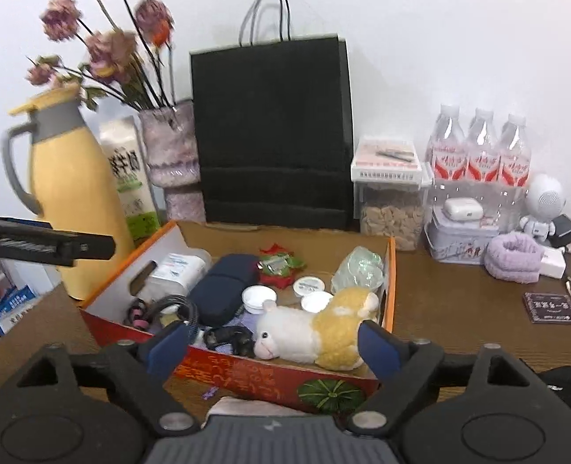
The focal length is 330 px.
Q: what is distance of the navy case at (223, 292) to the camera
Use inches. Roughly is fine.
A: 15
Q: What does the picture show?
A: A robot gripper faces an open box of assorted items, including a plush toy, on a brown table with bottles, a yellow jug and a vase of flowers behind it.
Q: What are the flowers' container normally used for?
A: Holding flowers
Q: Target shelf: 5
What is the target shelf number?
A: 5
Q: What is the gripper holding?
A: Nothing
